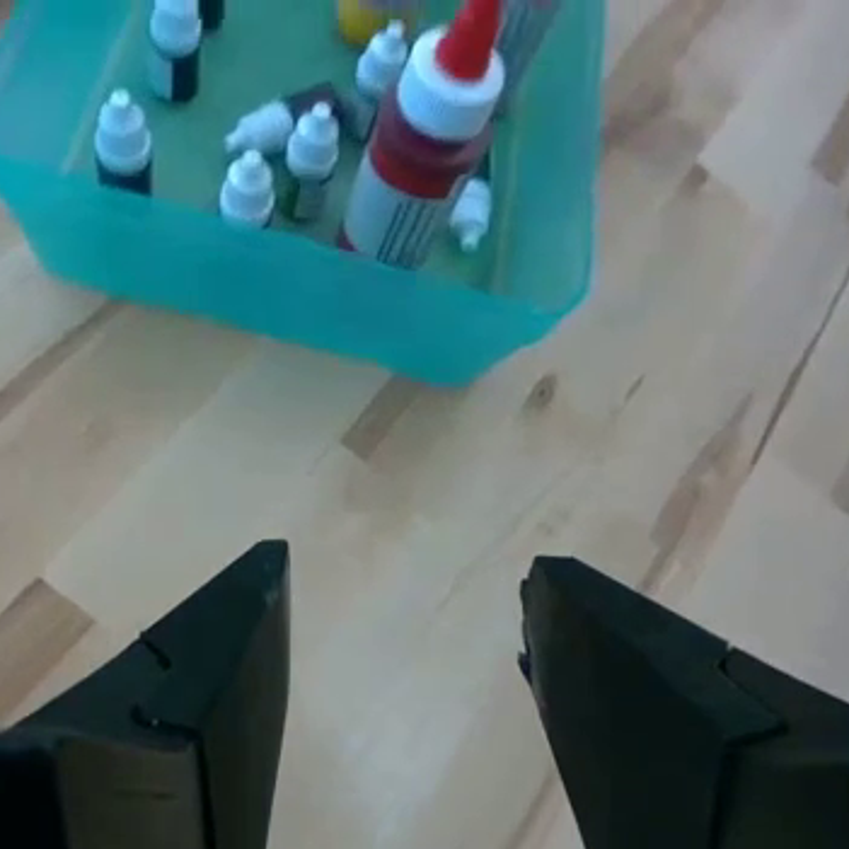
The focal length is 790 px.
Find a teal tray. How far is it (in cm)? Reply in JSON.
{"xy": [439, 322], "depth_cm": 24.3}
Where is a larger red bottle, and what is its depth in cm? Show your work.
Position in the image: (431, 134)
Opposite edges: (380, 109), (487, 149)
Size in the image = √((487 − 380)² + (149 − 109)²) = 114 px
Physical size ≈ 3.3 cm
Depth = focal length × physical size / size in the image = 790 × 3.3 / 114 = 22.9 cm
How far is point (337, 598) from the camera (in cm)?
25.4
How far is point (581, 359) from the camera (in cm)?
30.7
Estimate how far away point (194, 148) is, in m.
0.304
